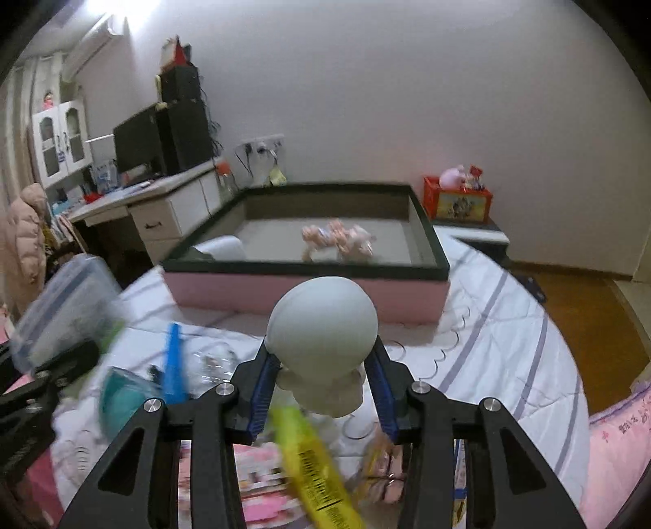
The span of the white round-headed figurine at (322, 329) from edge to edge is 0.041m.
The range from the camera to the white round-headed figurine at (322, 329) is 0.090m.
